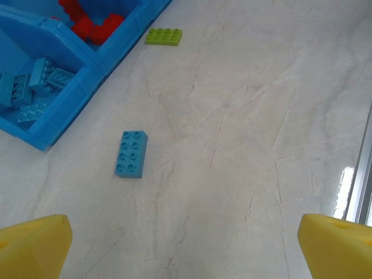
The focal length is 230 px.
Q1. Moving forward 30cm along where it's aimed, does the hand stay short of the blue brick seen at <131, 154>? (yes/no)
A1. No.

Q2. Find the left/right offset of the blue brick seen at <131, 154> relative to the tips of the gripper. Answer in centimeters. Positive means right.
A2. -6.8

